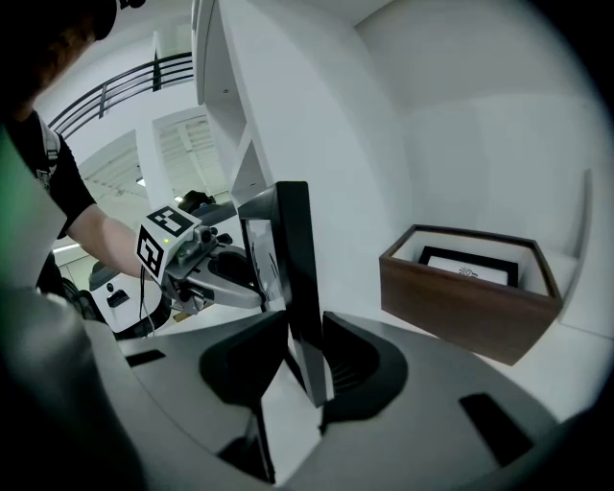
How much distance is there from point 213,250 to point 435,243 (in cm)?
35.2

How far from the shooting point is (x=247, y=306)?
0.528ft

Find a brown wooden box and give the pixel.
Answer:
(470, 288)

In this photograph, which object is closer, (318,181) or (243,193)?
(318,181)

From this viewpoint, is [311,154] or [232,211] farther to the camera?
[232,211]

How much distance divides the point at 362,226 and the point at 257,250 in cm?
11.1

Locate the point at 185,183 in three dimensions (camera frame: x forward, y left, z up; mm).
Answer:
(2463, 2638, 1279)

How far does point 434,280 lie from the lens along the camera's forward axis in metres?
0.115

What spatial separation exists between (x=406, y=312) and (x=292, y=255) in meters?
0.181

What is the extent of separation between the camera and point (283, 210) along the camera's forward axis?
73 mm

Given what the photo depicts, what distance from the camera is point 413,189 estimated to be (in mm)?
194

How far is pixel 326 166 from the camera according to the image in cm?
10.8

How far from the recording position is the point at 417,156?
18.4 centimetres

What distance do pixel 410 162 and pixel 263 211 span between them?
23.1 centimetres

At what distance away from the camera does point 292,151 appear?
92mm

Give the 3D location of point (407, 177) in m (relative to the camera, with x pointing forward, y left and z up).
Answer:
(0.181, -0.149, 0.097)

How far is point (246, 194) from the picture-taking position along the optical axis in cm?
31.6

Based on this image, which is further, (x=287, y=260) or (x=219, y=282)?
(x=219, y=282)
